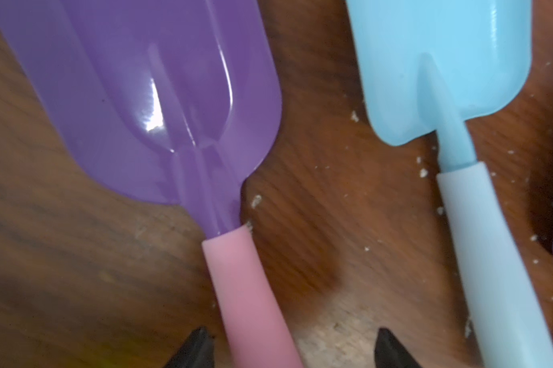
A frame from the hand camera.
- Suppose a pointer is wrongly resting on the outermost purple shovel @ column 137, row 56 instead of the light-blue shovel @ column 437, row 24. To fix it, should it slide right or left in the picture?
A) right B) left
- A
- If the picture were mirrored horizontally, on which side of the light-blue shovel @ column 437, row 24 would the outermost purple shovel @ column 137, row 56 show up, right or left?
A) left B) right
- B
